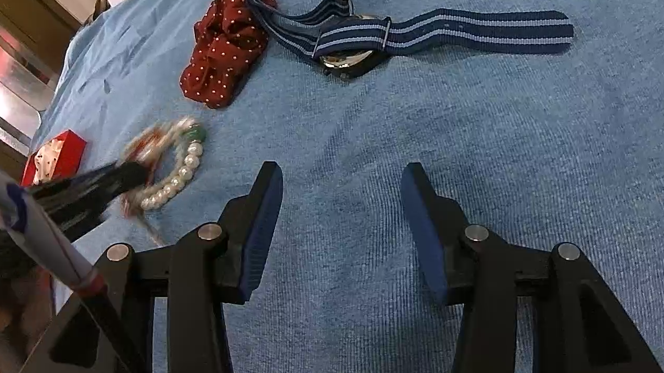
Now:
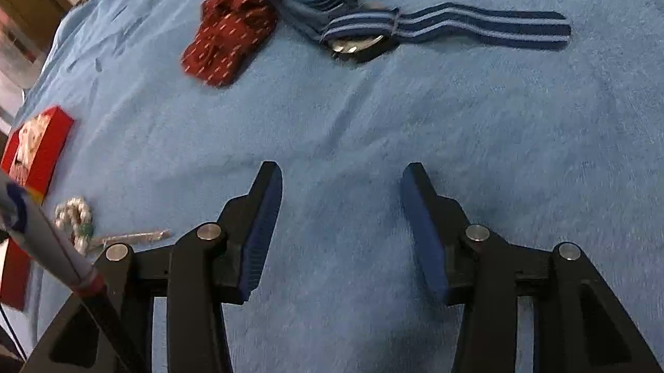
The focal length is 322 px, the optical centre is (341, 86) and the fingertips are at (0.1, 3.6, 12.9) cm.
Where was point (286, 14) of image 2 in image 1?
[276, 32]
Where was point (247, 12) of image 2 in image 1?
[237, 32]
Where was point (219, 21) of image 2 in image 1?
[211, 42]
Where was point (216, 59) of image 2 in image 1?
[212, 81]
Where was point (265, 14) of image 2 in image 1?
[255, 33]
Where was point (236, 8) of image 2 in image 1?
[226, 28]
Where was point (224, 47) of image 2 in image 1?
[218, 69]
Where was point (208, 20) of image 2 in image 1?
[201, 41]
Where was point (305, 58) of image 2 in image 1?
[298, 76]
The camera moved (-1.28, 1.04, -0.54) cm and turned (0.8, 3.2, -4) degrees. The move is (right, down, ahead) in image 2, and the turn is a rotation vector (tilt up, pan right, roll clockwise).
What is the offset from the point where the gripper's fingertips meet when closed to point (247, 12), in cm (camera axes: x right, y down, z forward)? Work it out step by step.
In image 1: (237, 32)
Lens distortion: small
With the camera's turn undone = (237, 32) rotated by (-0.8, -3.2, 4) degrees = (221, 28)
Shift in x = 221 - 247 = -26 px
Pixels from centre = 221 - 341 = -120 px
Depth = (focal length · move right - pixels from centre · move ahead) / shift = (322 · (-1.28) - (-120) · (-0.54)) / (-26) = (-412.16 - 64.8) / (-26) = -476.96 / (-26) = 18.3 cm
Right of the camera ≈ -5.7 cm
Down from the camera ≈ -4.4 cm
From the fingertips = (right, down, depth) - fingertips = (-5.7, -4.4, 18.3) - (0.1, 3.6, 12.9) = (-5.8, -8.0, 5.4) cm
Would the fingertips close on that exact spot? no
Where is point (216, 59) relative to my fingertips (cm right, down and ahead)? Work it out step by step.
In image 1: (212, 81)
Lens distortion: small
With the camera's turn undone = (212, 81) rotated by (-0.8, -3.2, 4) degrees = (191, 76)
Shift in x = 191 - 216 = -25 px
Pixels from centre = 191 - 341 = -150 px
Depth = (focal length · move right - pixels from centre · move ahead) / shift = (322 · (-1.28) - (-150) · (-0.54)) / (-25) = (-412.16 - 81) / (-25) = -493.16 / (-25) = 19.7 cm
Right of the camera ≈ -8.1 cm
Down from the camera ≈ -1.7 cm
From the fingertips = (right, down, depth) - fingertips = (-8.1, -1.7, 19.7) - (0.1, 3.6, 12.9) = (-8.2, -5.3, 6.8) cm
Would the fingertips close on that exact spot? no
